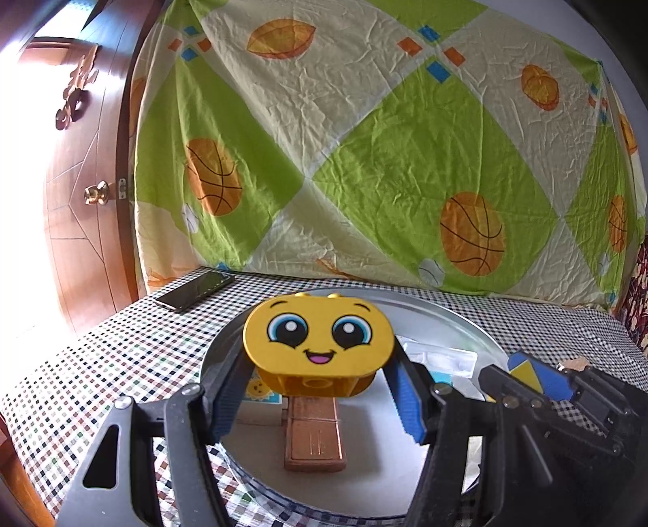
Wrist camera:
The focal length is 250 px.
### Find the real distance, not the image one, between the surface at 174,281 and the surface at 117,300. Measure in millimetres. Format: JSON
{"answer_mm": 326}

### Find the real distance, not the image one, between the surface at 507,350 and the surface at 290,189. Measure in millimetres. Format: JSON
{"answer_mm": 459}

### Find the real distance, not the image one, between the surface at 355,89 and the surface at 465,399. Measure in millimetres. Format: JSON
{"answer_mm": 453}

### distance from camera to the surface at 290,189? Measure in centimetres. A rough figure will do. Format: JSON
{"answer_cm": 44}

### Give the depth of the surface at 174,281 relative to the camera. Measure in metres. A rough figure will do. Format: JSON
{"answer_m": 0.46}

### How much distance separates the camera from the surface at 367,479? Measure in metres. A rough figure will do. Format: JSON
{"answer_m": 0.13}

